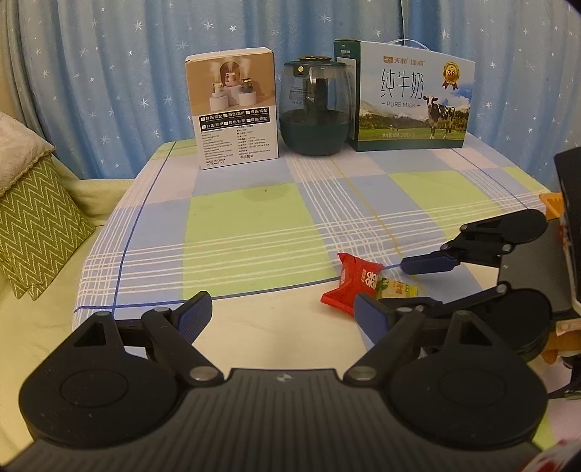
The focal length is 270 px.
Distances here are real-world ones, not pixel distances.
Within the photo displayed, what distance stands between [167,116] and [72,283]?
0.614m

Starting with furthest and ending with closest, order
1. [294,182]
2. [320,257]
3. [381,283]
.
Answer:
[294,182]
[320,257]
[381,283]

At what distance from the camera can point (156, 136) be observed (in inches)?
31.19

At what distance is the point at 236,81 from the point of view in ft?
1.167

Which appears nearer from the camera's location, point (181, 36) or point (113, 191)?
point (181, 36)

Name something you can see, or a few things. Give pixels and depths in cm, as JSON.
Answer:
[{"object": "red packet", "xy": [354, 283], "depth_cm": 21.7}, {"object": "milk carton box", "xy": [410, 98], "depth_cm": 41.1}, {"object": "white humidifier box", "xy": [234, 113], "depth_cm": 38.5}, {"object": "dark green humidifier", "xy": [316, 109], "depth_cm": 41.7}]

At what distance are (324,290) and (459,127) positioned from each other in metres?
0.484

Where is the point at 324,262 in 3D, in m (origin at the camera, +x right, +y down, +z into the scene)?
(0.040, 0.031, 0.266)

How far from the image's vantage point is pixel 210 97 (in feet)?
1.184

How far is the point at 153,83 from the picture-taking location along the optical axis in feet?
2.212

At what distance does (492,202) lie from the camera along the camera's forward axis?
0.333 m

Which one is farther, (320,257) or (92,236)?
(92,236)

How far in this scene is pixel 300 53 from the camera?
2.022 ft

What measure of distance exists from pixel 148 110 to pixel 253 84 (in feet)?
1.823

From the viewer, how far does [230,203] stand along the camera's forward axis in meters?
0.348

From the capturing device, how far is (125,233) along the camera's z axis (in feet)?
1.017

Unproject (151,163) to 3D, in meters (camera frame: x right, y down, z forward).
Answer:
(-0.255, -0.128, 0.469)

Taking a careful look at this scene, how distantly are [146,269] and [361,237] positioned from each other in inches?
9.24
